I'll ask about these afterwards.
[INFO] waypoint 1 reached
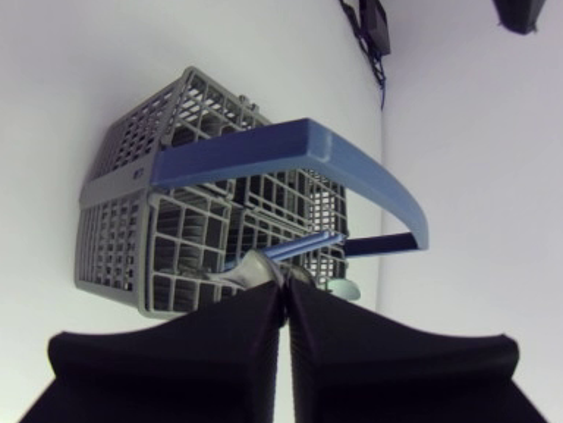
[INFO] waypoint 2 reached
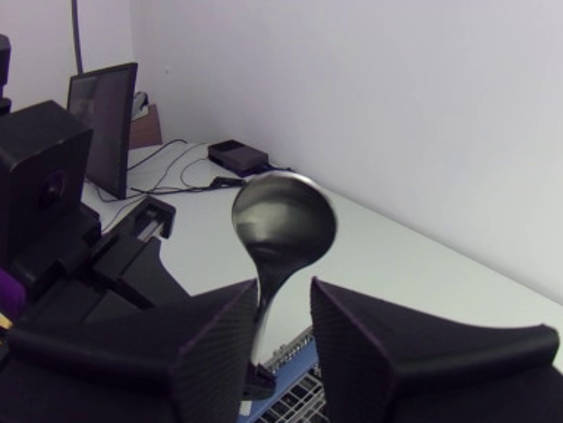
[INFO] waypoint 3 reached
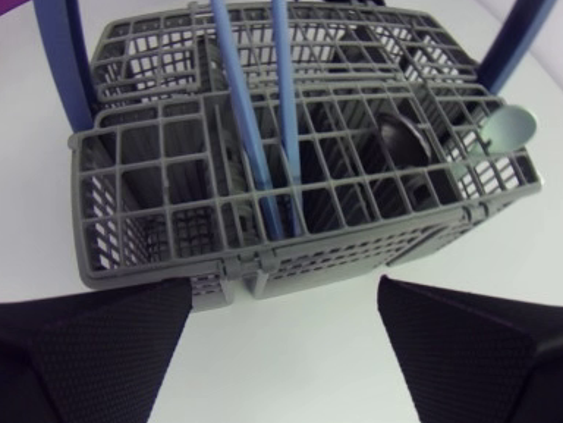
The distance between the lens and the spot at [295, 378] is 0.200 metres.
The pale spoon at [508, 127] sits 0.149 metres from the camera.
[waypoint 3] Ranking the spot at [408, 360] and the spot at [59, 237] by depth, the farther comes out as the spot at [59, 237].
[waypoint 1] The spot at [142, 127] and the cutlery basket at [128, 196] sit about 0.054 metres from each other.
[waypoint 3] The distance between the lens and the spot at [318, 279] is 0.205 metres.
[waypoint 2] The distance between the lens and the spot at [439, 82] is 0.610 metres.
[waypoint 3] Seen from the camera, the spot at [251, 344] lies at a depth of 0.206 metres.
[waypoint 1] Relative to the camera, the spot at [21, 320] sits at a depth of 0.179 metres.
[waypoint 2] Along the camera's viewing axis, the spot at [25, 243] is 0.098 metres out.
